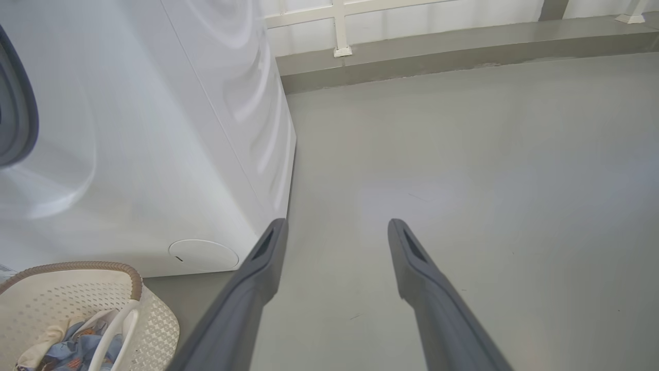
Q1. Work out how far point <607, 103> is from the camera's viewpoint. In centimeters, please. Format: JSON
A1. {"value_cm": 64}

Q2. How far off is the round white cover at <203, 255> from whoever took this picture in centimeters? Format: JSON
A2. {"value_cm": 40}

Q3. Which of the white washing machine at <155, 128> and the basket at <155, 314> is at the front, depth-wise? Format: JSON
A3. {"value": "white washing machine"}

Q4. What distance is point <526, 339> from the camera at in centimeters? Format: JSON
A4. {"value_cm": 32}

Q5. Camera-to-point <45, 261> range in centimeters? Format: JSON
A5. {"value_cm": 41}

